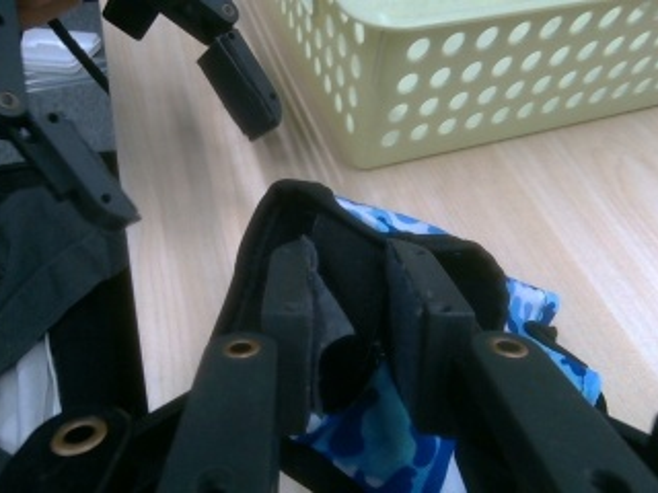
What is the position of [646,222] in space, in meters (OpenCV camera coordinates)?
(0.155, -0.012, 0.226)

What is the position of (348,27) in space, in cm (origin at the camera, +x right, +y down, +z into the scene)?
(0.8, -8.9, 18.2)

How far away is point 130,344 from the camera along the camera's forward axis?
250 mm

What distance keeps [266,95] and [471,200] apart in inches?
4.39

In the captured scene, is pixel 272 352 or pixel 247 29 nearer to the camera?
pixel 272 352

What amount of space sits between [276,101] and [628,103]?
0.663 feet

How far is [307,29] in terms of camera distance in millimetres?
232

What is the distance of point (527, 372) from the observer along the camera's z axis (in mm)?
63

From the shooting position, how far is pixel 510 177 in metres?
0.233

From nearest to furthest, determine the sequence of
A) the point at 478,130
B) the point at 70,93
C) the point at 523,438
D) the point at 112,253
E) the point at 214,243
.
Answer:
the point at 523,438
the point at 214,243
the point at 478,130
the point at 112,253
the point at 70,93

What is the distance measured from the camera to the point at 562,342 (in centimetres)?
18.7

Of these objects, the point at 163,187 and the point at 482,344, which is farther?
the point at 163,187

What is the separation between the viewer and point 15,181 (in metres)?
0.361

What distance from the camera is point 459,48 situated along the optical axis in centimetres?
17.3

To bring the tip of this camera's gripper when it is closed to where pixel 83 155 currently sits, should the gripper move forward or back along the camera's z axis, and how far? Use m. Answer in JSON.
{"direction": "forward", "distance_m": 0.019}

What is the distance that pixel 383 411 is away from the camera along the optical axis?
8.8cm

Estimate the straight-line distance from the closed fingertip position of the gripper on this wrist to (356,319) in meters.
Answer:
0.024

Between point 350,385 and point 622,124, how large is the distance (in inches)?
10.13

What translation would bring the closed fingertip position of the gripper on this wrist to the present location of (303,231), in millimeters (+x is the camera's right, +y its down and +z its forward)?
(-9, -10, -14)

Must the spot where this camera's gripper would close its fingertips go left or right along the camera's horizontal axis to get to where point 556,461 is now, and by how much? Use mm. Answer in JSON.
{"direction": "right", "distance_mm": 21}

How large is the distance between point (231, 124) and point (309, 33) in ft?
0.203

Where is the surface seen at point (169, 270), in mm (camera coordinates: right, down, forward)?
(-68, 10, 187)

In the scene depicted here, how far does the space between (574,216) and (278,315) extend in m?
0.200

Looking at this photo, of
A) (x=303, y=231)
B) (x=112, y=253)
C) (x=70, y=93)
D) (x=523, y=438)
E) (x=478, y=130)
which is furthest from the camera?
(x=70, y=93)

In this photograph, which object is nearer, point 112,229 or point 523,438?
point 523,438

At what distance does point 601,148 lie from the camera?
0.250 m

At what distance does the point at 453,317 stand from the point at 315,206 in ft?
0.135
